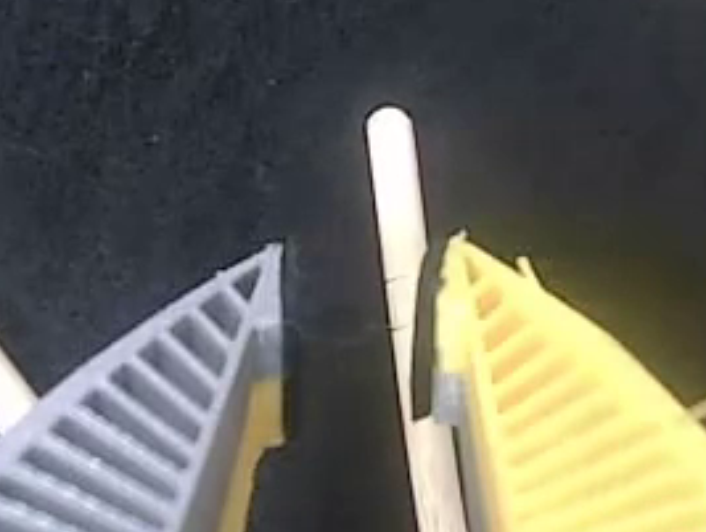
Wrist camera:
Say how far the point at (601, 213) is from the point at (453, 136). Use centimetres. 2.1 centimetres
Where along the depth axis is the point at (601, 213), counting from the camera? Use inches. 5.9 inches
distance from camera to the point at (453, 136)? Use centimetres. 15.0 centimetres
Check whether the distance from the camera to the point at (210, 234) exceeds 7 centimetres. Yep
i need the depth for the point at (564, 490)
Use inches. 3.8 inches
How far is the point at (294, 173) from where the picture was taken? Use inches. 5.9 inches
